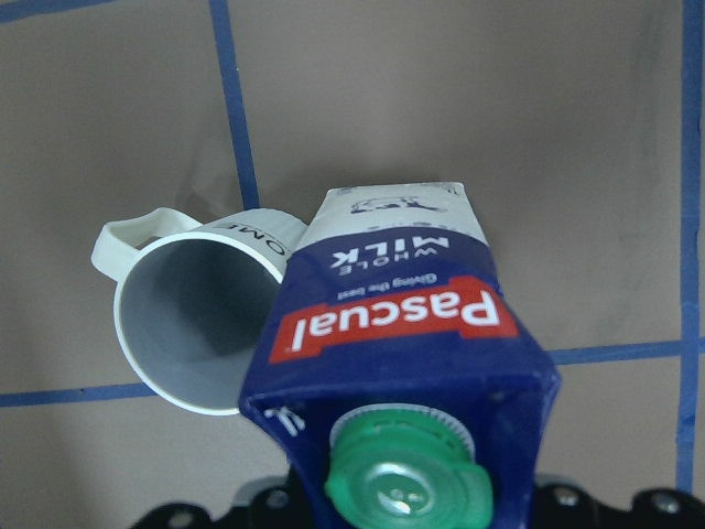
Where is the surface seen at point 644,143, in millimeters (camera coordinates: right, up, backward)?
(152, 62, -270)

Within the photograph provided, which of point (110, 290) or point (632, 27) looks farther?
point (110, 290)

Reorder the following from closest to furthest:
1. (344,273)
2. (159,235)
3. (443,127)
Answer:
1. (344,273)
2. (159,235)
3. (443,127)

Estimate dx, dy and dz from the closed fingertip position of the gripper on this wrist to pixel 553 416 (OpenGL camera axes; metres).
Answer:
(0.108, -0.035, -0.152)

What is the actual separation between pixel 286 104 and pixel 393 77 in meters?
0.060

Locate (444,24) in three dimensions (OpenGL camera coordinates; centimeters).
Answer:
(4.4, 12.3, -26.5)

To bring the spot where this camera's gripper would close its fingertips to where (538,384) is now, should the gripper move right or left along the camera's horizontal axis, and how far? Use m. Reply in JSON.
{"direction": "right", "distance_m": 0.027}

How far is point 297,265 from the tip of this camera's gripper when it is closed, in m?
0.068

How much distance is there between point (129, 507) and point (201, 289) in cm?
18.8

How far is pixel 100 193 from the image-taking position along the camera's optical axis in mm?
305

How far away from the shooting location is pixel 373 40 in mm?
270

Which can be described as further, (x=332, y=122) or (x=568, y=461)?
(x=568, y=461)

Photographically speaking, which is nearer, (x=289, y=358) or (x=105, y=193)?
(x=289, y=358)

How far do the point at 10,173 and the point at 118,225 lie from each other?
131 millimetres

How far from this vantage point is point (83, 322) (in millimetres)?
327

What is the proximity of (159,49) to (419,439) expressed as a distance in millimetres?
263

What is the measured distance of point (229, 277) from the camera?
0.306 metres

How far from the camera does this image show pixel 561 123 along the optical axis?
27.1 cm

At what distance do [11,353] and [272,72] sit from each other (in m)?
0.254

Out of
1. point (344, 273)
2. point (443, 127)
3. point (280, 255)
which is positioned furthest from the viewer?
point (443, 127)

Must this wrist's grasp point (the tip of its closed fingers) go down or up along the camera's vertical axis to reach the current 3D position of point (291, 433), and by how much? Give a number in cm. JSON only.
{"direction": "up", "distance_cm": 2.1}

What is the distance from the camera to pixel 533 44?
0.863ft

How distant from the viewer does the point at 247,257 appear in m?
0.304

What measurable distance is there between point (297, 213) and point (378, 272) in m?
0.149

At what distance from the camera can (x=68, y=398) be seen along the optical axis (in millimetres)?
341

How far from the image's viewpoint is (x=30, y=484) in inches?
14.28

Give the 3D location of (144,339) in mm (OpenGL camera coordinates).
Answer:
(-97, -36, -231)
